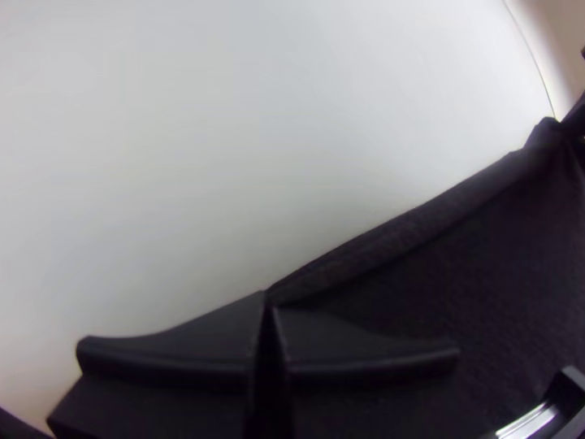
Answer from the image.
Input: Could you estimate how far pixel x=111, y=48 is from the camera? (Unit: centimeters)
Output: 19.2 cm from the camera.
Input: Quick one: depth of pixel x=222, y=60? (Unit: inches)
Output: Its depth is about 8.6 in.
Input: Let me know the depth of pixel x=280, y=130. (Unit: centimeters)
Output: The depth is 23.5 cm.
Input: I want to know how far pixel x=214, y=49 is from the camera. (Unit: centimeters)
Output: Roughly 21.7 cm from the viewpoint.
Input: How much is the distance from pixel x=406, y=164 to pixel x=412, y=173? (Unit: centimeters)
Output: Approximately 1.1 cm.
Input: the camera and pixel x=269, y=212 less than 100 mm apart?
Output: no
